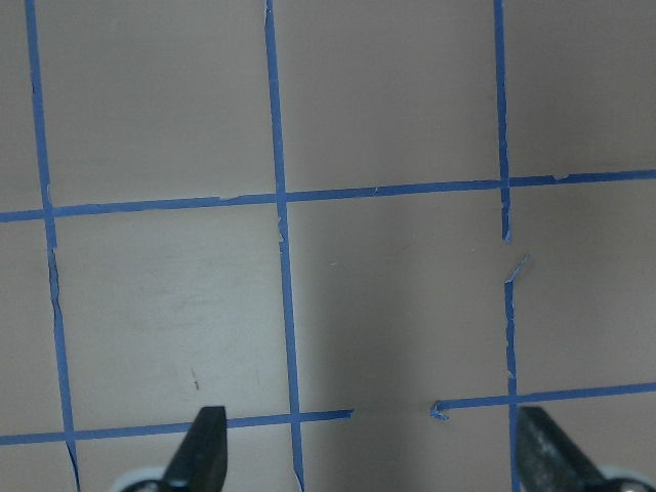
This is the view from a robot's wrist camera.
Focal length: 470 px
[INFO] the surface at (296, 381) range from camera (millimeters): 515
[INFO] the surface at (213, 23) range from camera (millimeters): 488
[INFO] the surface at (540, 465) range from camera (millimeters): 128
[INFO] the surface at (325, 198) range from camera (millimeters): 505
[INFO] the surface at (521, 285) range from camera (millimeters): 521
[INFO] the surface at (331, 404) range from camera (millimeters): 518
